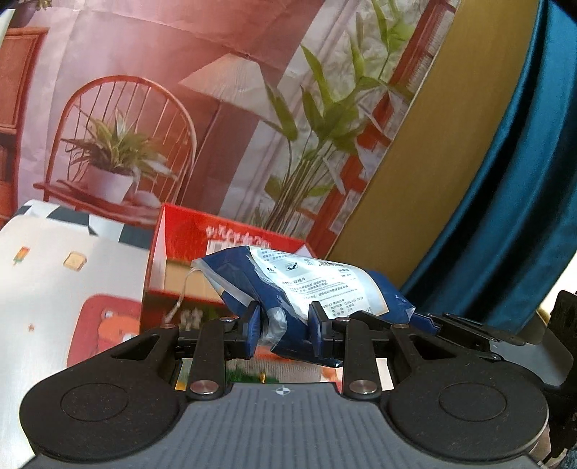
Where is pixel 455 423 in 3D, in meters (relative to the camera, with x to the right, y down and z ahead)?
(0.037, 0.039, 0.040)

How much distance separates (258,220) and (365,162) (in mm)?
371

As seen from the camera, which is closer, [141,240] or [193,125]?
[141,240]

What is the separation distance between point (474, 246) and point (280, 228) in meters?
0.566

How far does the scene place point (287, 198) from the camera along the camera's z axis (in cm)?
77.5

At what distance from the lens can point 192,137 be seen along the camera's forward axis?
2.003 ft

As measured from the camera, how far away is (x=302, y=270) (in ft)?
0.598

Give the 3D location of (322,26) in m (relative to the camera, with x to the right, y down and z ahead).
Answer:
(0.099, -0.552, 0.516)

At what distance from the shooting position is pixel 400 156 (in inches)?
29.83

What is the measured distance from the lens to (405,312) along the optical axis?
0.186m

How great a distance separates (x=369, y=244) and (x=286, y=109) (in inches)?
19.91

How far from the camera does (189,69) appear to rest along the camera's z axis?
511 mm

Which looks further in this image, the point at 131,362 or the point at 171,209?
the point at 171,209

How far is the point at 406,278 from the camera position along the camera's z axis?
85.8 cm

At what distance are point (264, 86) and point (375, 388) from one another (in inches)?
26.67

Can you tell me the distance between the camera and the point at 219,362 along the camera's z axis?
72mm

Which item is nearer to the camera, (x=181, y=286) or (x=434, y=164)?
(x=181, y=286)

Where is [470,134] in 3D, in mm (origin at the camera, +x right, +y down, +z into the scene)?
(595, -348, 657)

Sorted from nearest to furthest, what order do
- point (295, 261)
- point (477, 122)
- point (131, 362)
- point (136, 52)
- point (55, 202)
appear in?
1. point (131, 362)
2. point (295, 261)
3. point (136, 52)
4. point (55, 202)
5. point (477, 122)

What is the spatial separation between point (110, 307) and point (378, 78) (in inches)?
32.72

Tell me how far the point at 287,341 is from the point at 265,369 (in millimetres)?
259

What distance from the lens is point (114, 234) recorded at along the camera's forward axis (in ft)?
1.662

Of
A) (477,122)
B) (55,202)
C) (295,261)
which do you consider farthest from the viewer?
(477,122)
